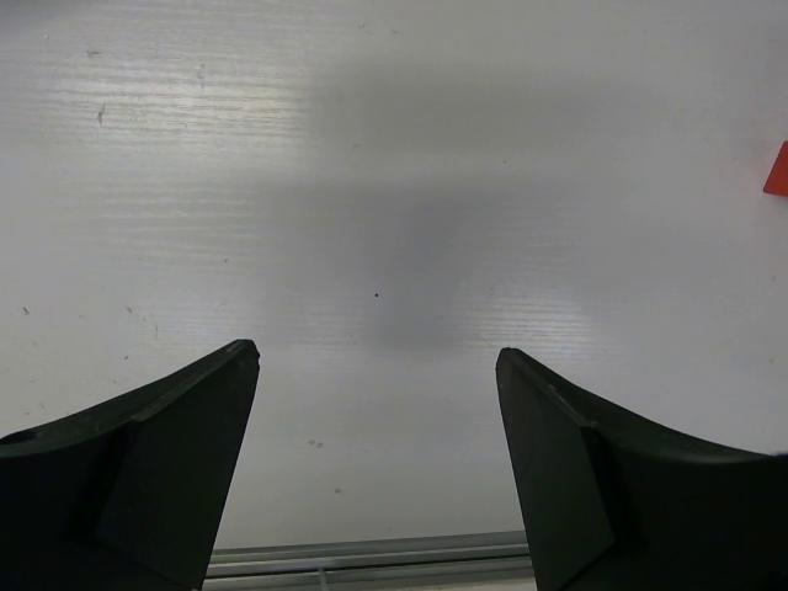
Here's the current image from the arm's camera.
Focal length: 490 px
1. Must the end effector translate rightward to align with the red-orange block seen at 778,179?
yes
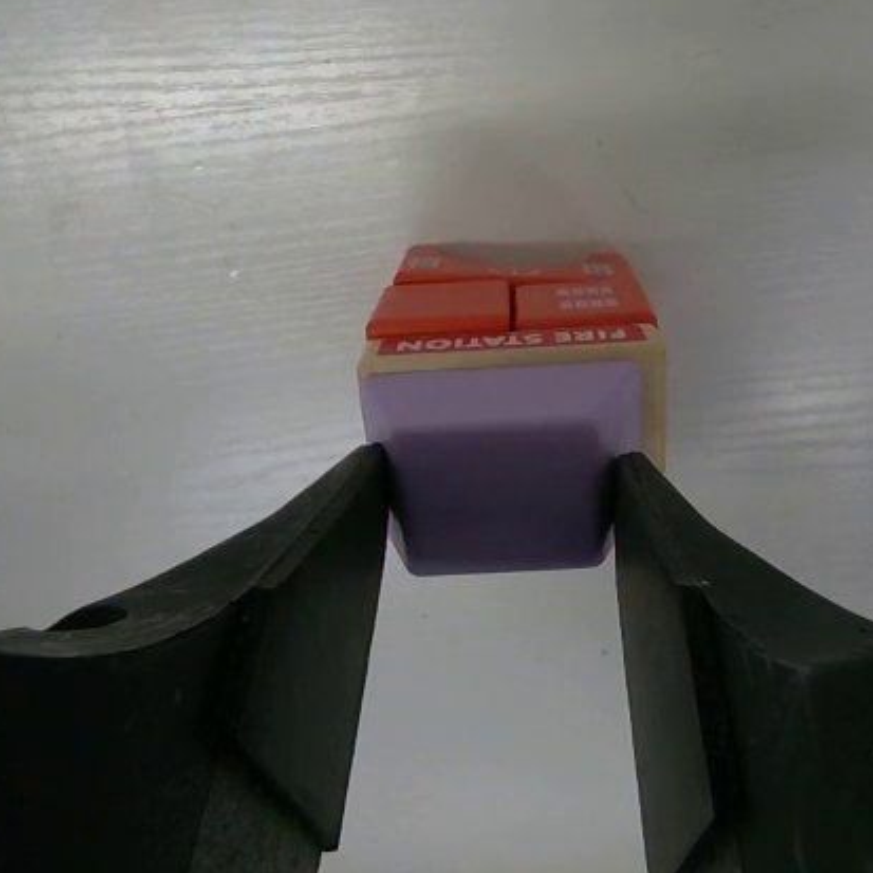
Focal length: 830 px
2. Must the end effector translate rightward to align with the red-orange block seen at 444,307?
no
